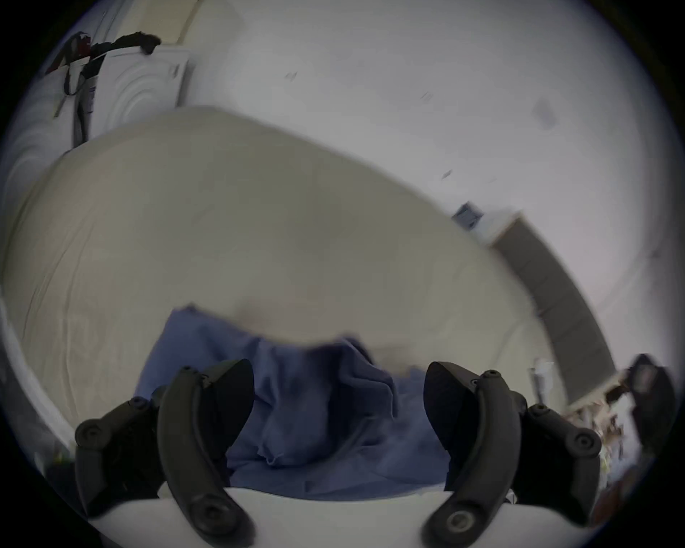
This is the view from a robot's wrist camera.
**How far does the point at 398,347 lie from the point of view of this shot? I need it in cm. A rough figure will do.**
25

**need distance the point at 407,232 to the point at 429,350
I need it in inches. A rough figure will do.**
12

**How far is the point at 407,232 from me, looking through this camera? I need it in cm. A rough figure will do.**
50

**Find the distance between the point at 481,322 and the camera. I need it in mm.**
407

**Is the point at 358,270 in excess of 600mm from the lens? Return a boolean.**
False

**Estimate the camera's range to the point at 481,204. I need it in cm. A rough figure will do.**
105

